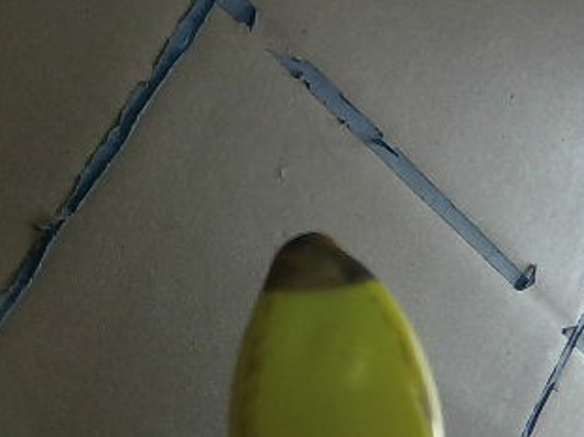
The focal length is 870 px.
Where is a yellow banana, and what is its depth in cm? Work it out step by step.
Position in the image: (337, 430)
Endpoints: (231, 412), (438, 412)
Size in pixels = 438 - 231 = 207 px
Actual size ≈ 3.5 cm
Distance from the camera = focal length × actual size / size in pixels = 870 × 3.5 / 207 = 14.7 cm
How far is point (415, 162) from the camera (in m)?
0.44
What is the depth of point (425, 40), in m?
0.43
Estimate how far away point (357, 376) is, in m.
0.14
